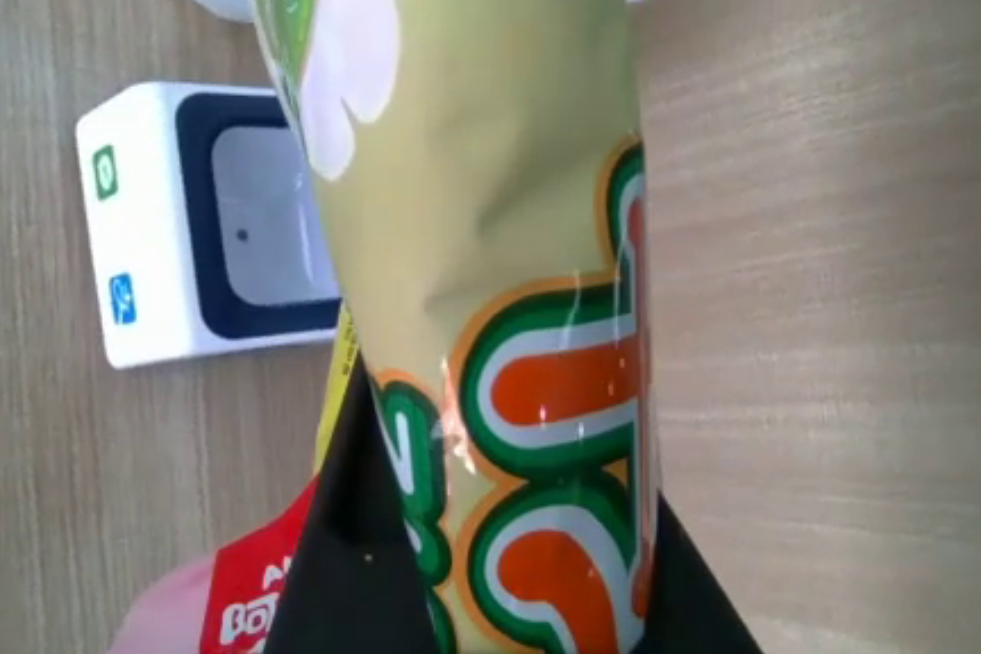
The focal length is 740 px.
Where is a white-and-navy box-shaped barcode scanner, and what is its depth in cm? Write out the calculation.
Location: (207, 253)
Edge pixels: (189, 84), (225, 349)
Apparent size = √((225 - 189)² + (349 - 84)²) = 267 px
Real size ≈ 9.0 cm
Distance from the camera = focal length × real size / apparent size = 740 × 9.0 / 267 = 24.9 cm
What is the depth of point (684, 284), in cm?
50.2
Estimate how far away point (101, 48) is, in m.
0.285
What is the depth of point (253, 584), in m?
0.108
